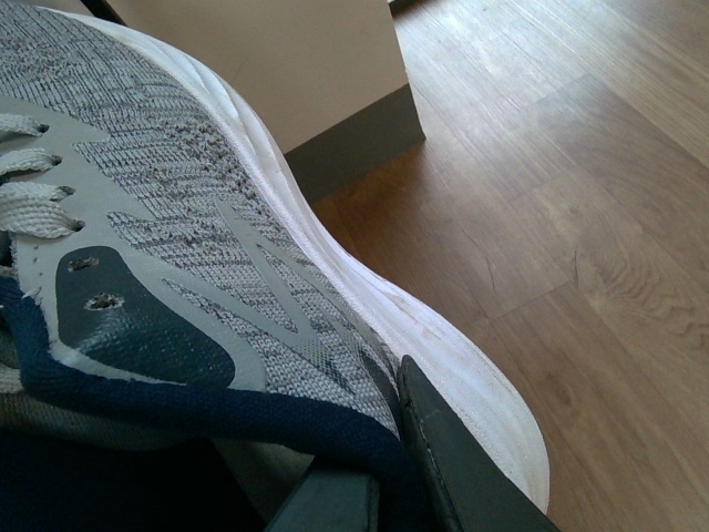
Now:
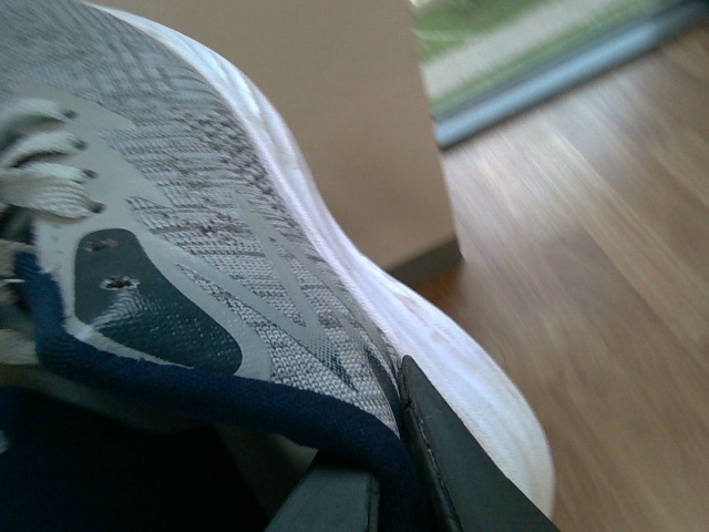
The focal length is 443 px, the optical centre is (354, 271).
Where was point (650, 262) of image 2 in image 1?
[609, 197]
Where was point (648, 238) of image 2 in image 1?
[605, 174]
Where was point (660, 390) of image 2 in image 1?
[628, 323]
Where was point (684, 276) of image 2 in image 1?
[642, 208]
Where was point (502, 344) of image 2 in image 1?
[469, 296]
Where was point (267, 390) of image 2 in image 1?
on the gripper
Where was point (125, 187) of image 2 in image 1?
moved
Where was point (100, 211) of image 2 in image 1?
moved
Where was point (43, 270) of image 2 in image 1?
moved
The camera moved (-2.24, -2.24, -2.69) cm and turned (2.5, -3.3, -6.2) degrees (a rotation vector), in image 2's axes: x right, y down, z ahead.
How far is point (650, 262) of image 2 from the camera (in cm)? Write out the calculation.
In image 1: (609, 197)
Lens distortion: small
Without the rotation = (609, 197) rotated by (-2.5, 3.3, 6.2) degrees = (648, 245)
Disparity in y = 245 − 262 = -17 px
Pixels from centre = 245 − 271 = -26 px
Depth = (focal length × move down − pixels from centre × move ahead) / disparity = (443 × (-2.24) − (-26) × (-2.69)) / (-17) = (-992.32 − 69.94) / (-17) = -1062.26 / (-17) = 62.5 cm
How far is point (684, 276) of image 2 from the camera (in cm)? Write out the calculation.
In image 1: (642, 208)
Lens distortion: small
Without the rotation = (642, 208) rotated by (-2.5, 3.3, 6.2) degrees = (683, 259)
Disparity in y = 259 − 276 = -17 px
Pixels from centre = 259 − 271 = -12 px
Depth = (focal length × move down − pixels from centre × move ahead) / disparity = (443 × (-2.24) − (-12) × (-2.69)) / (-17) = (-992.32 − 32.28) / (-17) = -1024.6 / (-17) = 60.3 cm
